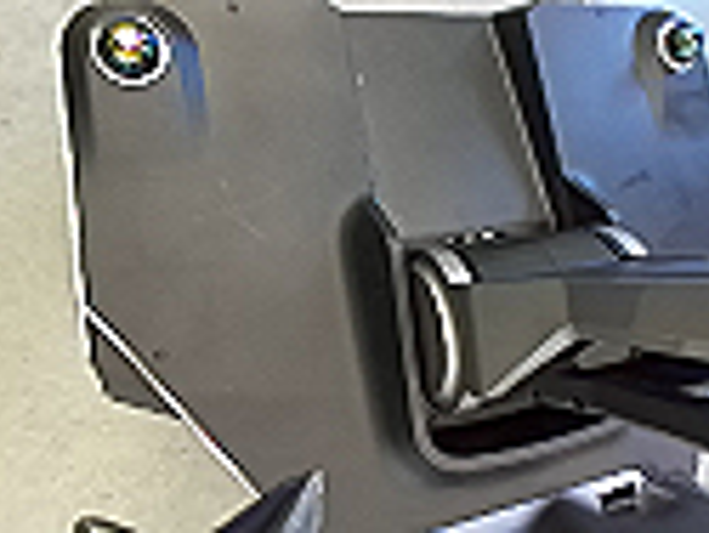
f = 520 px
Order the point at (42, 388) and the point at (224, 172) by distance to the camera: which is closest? Pretty sure it's the point at (224, 172).
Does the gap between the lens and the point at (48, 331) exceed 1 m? nope
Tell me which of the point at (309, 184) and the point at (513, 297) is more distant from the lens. I'd go with the point at (309, 184).
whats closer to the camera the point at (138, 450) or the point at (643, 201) The closer one is the point at (643, 201).
